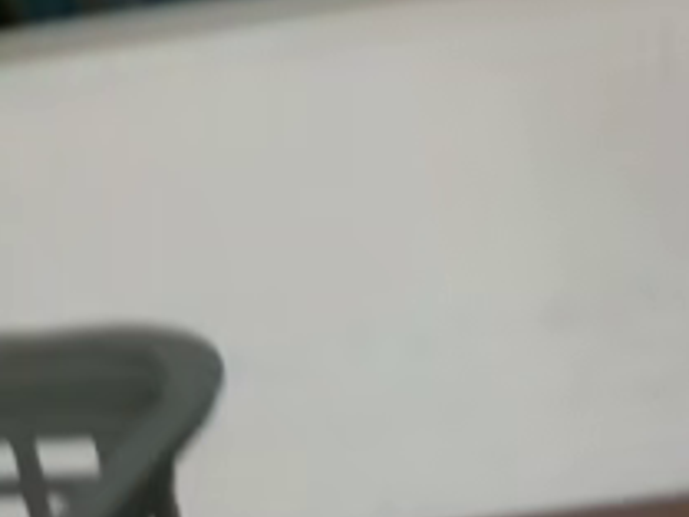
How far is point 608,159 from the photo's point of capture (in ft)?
2.167

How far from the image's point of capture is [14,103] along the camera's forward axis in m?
0.683

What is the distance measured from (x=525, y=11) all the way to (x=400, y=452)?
30.3cm

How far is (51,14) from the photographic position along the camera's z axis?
699 mm

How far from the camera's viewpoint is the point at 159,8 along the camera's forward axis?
2.264 feet

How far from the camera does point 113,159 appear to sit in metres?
0.688

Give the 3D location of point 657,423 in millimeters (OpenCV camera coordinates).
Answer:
(211, 111, 707)

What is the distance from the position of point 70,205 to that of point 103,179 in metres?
0.028

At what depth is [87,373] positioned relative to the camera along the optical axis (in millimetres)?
385

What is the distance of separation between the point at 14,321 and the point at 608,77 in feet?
1.358

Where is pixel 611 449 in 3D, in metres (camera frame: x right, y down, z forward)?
(0.182, 0.129, 0.714)

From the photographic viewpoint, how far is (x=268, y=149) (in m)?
0.677

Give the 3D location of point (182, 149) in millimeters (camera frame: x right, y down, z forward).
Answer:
(-100, -68, 682)

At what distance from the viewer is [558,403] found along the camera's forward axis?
708mm

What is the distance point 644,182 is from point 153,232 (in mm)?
314

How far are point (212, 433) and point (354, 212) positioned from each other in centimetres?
18.3

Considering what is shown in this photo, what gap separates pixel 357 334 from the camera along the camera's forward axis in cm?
70.6

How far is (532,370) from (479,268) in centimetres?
7.9
